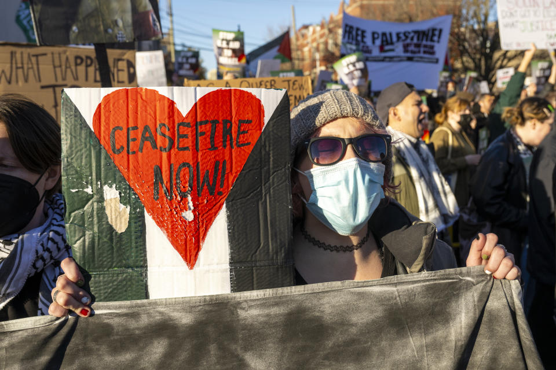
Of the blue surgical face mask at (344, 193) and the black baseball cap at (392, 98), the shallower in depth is the blue surgical face mask.
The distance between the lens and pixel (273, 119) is 3.9 ft.
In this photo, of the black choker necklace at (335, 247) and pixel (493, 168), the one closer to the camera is the black choker necklace at (335, 247).
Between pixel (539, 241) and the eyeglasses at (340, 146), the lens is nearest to the eyeglasses at (340, 146).
